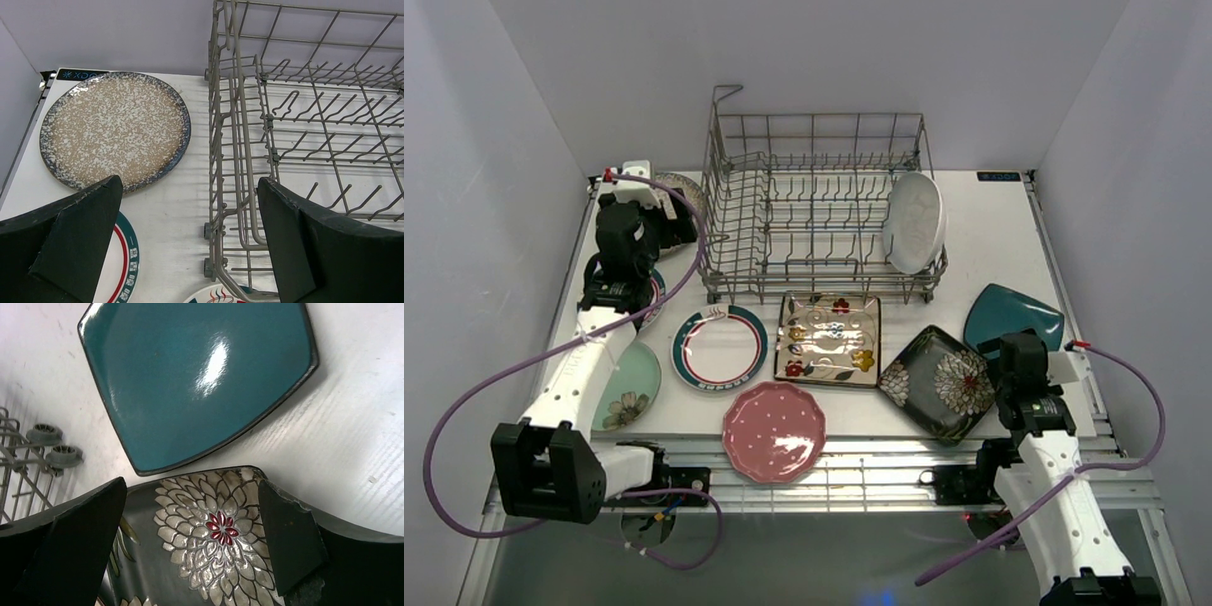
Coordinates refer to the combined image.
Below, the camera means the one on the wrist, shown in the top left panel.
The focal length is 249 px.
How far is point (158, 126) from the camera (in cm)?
48.0
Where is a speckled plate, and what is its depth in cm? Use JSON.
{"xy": [114, 126], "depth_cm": 47.4}
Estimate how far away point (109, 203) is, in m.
0.131
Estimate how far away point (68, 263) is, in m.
0.090
